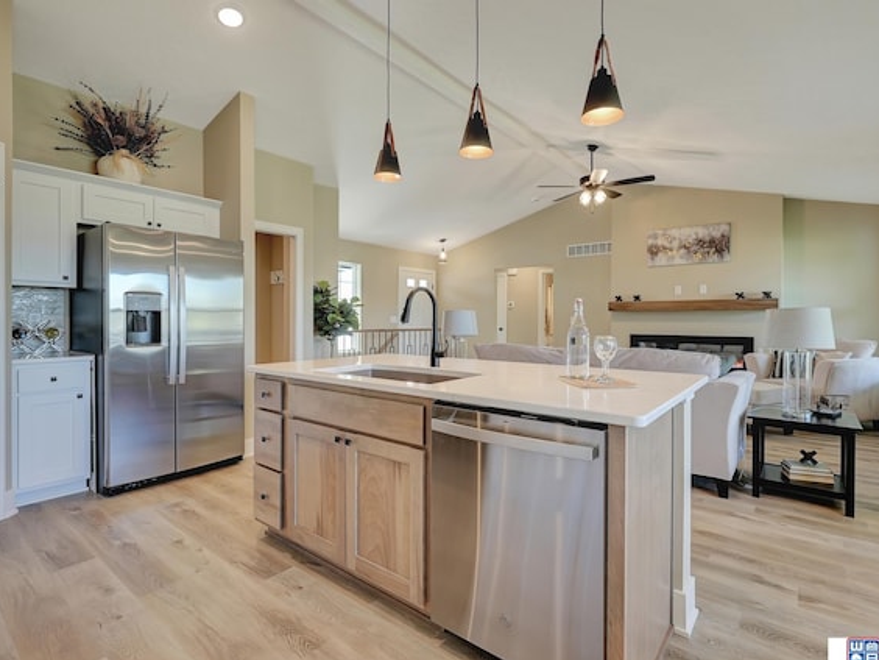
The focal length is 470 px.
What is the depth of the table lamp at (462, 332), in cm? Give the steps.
Edges: (460, 309), (460, 357)
Real span ≈ 37.0 cm
Span in the image = 357 - 309 = 48 px
Distance from the camera = focal length × real span / span in the image = 470 × 37.0 / 48 = 362.3 cm
